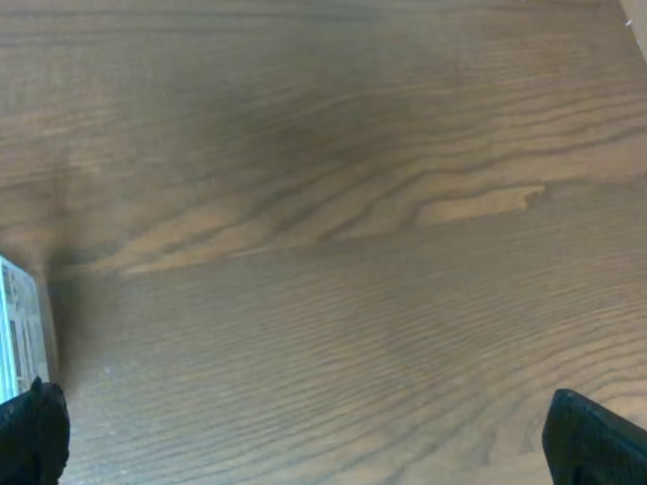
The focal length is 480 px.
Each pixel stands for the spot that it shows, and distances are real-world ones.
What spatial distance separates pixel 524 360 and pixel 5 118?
0.428 metres

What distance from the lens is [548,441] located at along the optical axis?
0.316 ft

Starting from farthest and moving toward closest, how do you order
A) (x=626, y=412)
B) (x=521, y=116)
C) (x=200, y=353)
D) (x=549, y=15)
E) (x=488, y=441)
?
(x=549, y=15) → (x=521, y=116) → (x=626, y=412) → (x=488, y=441) → (x=200, y=353)

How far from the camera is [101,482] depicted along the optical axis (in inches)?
11.57

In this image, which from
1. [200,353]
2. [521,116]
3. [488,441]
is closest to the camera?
[200,353]

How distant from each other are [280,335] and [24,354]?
15.9 cm

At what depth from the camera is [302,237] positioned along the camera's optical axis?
363mm

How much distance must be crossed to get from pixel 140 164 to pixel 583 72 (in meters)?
0.408

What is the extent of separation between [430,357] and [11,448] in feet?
1.033

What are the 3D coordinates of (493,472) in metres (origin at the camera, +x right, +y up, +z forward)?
(0.120, -0.163, 0.343)

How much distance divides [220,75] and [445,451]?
33.2cm

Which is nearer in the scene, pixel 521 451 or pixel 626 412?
pixel 521 451

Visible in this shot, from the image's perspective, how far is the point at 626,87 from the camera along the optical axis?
46.7 centimetres

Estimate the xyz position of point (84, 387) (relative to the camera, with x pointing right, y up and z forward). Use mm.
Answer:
(-157, -95, 306)

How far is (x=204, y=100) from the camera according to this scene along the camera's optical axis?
378 millimetres

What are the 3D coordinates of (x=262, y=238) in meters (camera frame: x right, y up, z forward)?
(-0.045, 0.003, 0.357)

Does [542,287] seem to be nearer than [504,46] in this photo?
Yes

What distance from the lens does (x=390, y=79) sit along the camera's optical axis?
41.7cm

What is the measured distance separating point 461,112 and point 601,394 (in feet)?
0.830

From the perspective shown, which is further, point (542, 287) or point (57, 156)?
point (542, 287)

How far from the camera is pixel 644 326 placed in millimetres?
399

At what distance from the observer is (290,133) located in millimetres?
385

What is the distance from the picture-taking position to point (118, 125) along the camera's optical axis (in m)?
0.359
